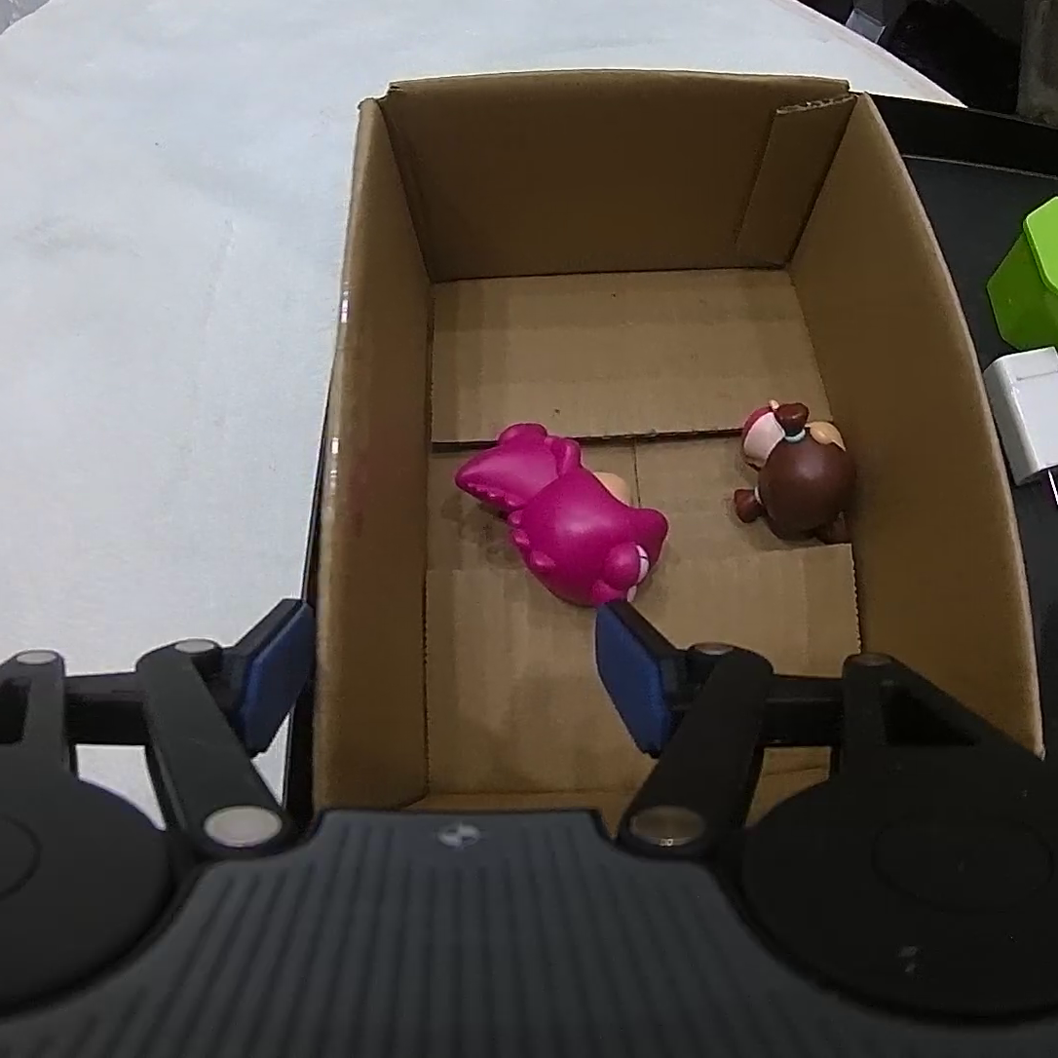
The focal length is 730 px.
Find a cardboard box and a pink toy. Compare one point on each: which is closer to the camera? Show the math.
Cardboard box: at (612, 259), depth ~ 24.3 cm
Pink toy: at (580, 537), depth ~ 18.3 cm
Compare the depths: 18.3 < 24.3
Closer: pink toy
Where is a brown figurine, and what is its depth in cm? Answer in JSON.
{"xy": [802, 492], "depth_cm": 18.6}
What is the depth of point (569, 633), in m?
0.203
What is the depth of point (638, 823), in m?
0.060
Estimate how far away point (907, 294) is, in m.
0.155
